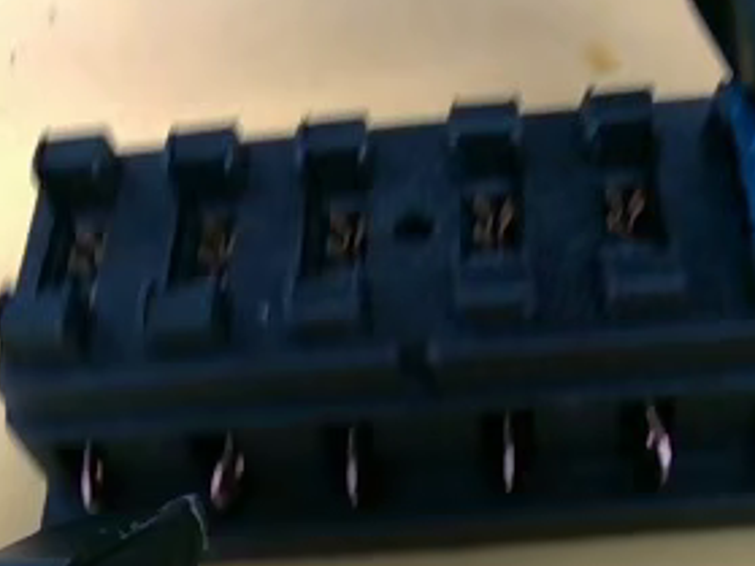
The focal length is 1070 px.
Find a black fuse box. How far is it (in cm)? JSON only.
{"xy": [480, 326], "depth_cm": 10.8}
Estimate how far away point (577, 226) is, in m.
0.115
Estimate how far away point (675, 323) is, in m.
0.104
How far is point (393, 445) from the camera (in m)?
0.116
